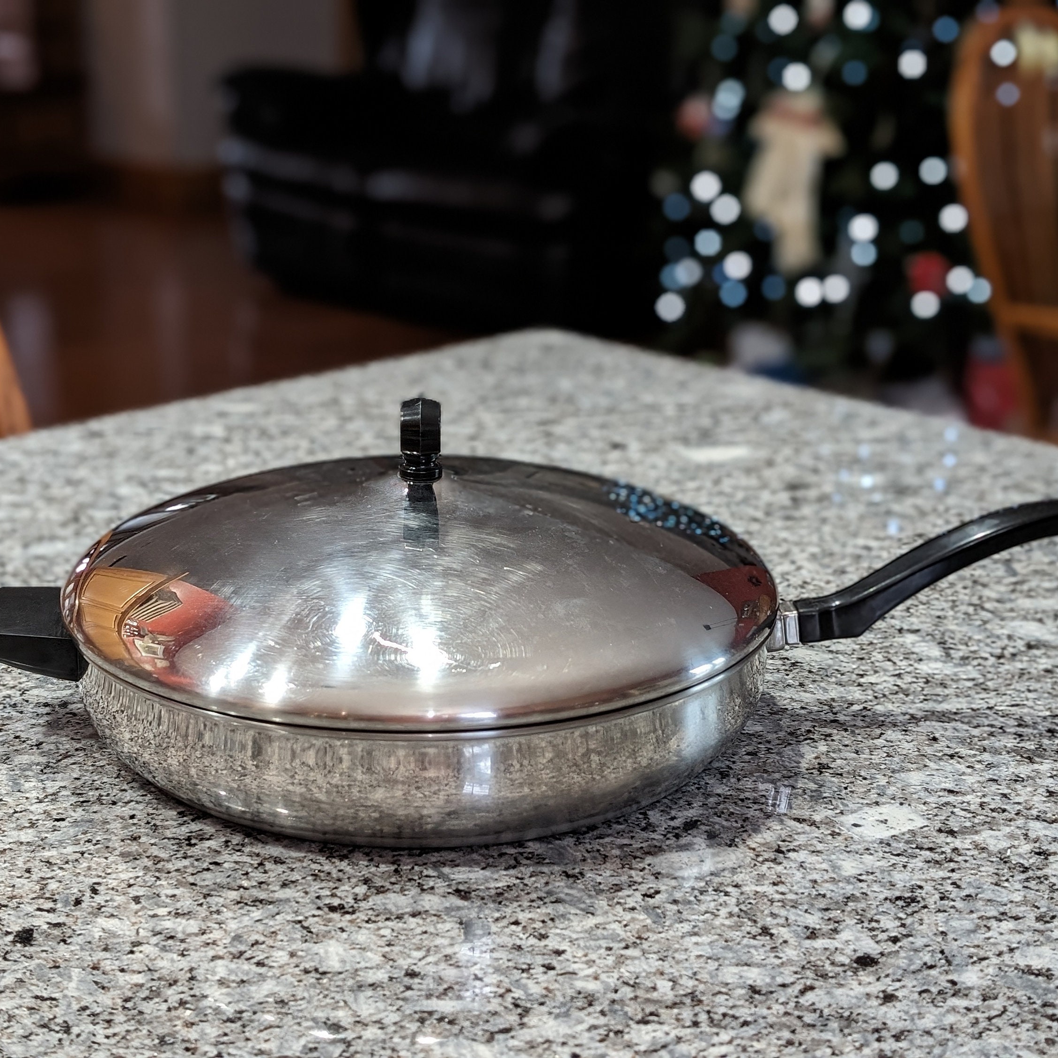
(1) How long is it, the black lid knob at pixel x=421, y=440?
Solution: 39 millimeters
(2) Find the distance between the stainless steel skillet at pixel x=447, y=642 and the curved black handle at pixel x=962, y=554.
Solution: 259 millimeters
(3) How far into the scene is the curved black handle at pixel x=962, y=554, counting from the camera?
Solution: 1055 millimeters
